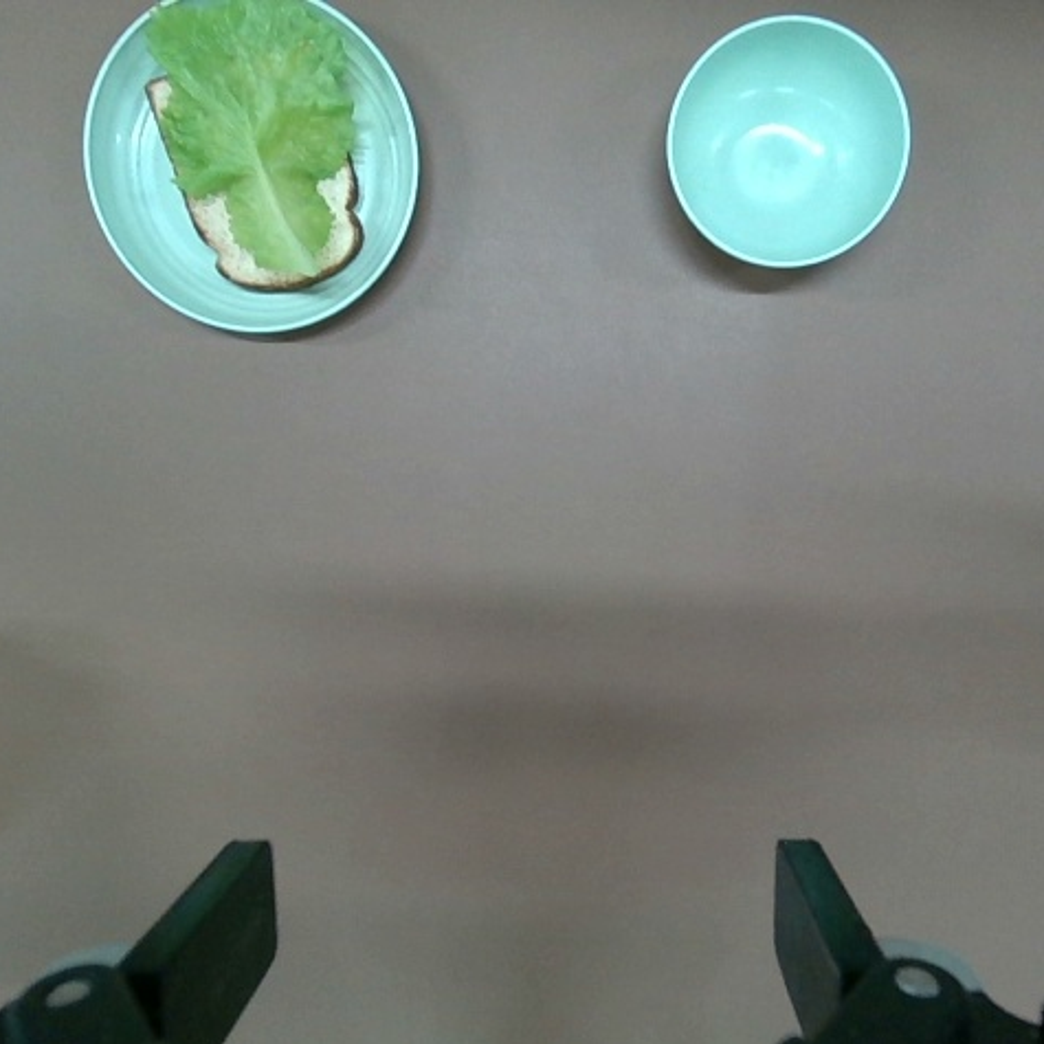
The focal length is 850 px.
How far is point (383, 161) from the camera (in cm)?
51.9
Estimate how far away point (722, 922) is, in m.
0.600
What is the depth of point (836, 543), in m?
0.559
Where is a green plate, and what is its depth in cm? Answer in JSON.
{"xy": [119, 218], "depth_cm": 51.6}
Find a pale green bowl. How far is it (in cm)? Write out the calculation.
Pixel: (790, 139)
Edges: (667, 141), (911, 141)
Apparent size = 911 - 667 = 244 px
Real size: about 13.7 cm
Depth = focal length * real size / apparent size = 850 * 13.7 / 244 = 47.7 cm
